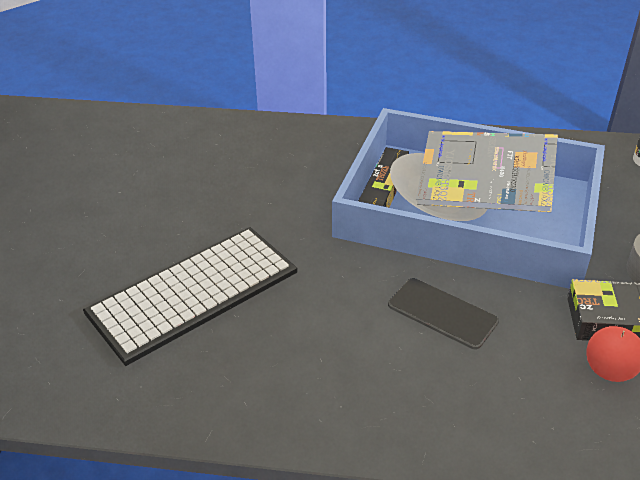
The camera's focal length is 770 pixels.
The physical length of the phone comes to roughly 15.1 centimeters.
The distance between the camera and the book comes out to 125.3 centimeters.
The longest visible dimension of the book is 21.4 centimeters.
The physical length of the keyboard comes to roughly 29.8 centimeters.
